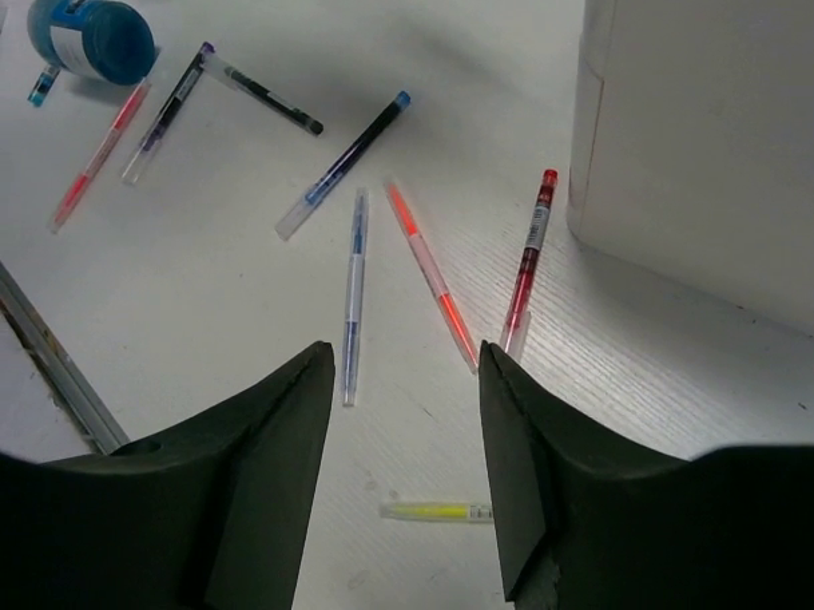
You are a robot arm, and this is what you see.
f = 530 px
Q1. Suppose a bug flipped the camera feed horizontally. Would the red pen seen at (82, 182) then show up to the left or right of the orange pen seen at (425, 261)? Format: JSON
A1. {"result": "right"}

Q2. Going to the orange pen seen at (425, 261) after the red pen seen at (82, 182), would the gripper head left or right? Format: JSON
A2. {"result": "right"}

